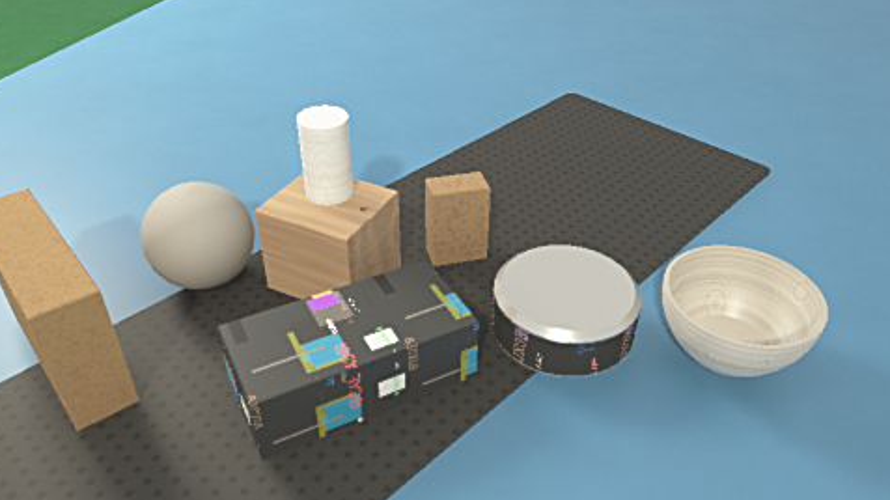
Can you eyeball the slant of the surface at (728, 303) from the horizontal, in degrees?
52
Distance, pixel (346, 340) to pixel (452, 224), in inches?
5.1
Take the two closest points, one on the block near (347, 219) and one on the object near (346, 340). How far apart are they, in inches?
0.6
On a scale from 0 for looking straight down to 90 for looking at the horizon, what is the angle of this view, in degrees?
53
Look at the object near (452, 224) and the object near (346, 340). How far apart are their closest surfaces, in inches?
1.8
